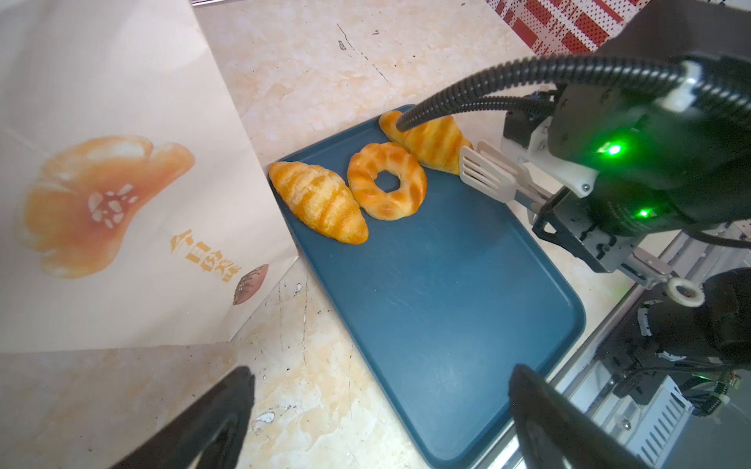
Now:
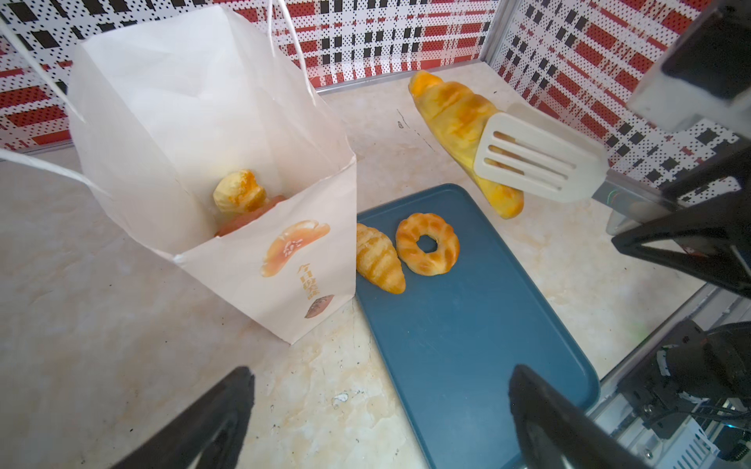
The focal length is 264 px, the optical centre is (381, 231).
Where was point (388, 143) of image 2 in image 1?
[325, 70]
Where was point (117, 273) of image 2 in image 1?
out of view
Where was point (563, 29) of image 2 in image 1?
out of view
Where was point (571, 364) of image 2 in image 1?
[547, 335]
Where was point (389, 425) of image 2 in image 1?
[331, 443]
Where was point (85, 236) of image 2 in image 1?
out of view
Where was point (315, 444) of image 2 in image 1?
out of view
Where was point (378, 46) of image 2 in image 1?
out of view
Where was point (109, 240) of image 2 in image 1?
out of view
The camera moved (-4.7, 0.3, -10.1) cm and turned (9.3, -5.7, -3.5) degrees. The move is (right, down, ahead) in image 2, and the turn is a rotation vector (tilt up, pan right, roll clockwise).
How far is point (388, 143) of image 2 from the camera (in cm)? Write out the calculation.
Same point in image 1: (325, 70)
Lens distortion: small, but non-square pixels can throw off triangulation
Depth ~ 56.2 cm
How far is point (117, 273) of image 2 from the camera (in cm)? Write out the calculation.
Same point in image 1: out of view, so can't triangulate
Depth ~ 37.0 cm
